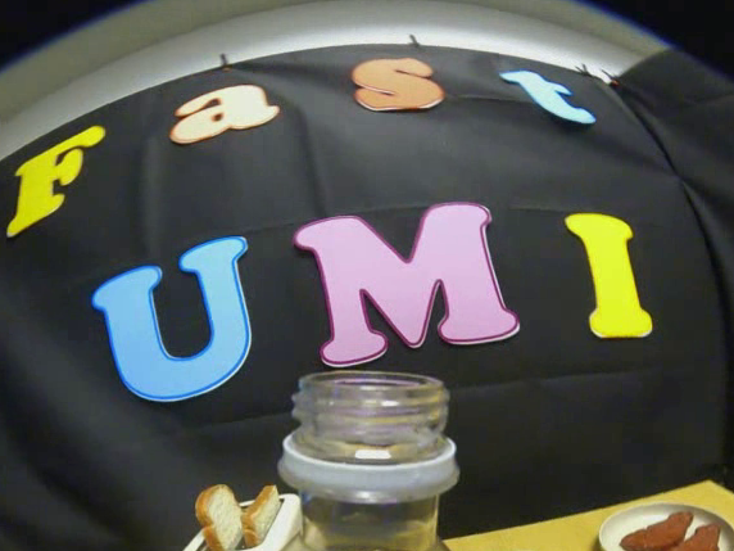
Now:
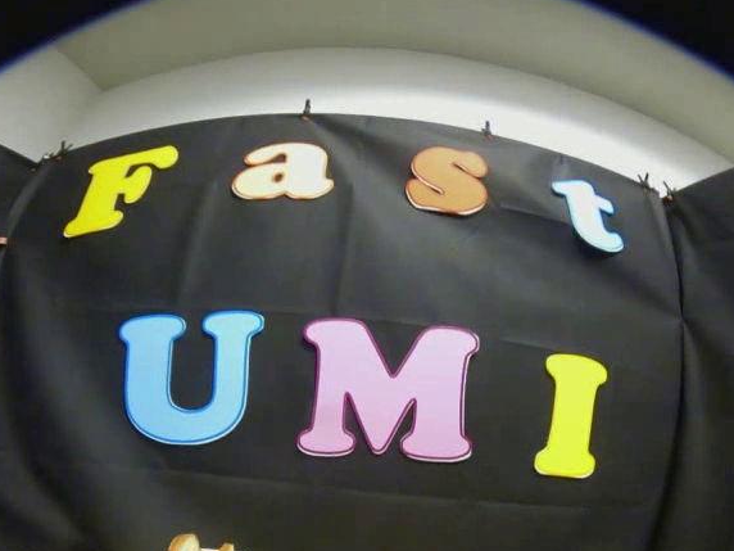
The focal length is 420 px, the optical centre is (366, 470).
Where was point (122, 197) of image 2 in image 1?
[58, 181]
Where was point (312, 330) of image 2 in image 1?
[303, 236]
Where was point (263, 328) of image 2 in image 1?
[248, 248]
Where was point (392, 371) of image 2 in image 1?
[405, 257]
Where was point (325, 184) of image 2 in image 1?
[269, 110]
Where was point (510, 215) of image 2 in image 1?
[472, 102]
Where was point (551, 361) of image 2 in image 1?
[570, 221]
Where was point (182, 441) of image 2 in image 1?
[191, 392]
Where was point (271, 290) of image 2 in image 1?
[245, 213]
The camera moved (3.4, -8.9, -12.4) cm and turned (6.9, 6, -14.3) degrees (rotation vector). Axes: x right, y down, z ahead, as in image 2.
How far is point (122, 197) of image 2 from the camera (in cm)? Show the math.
Match in image 1: (58, 181)
Lens distortion: too large to triangulate
Depth ≈ 66.9 cm
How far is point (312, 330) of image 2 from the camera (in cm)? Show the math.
Match in image 1: (303, 236)
Lens distortion: too large to triangulate
Depth ≈ 76.7 cm
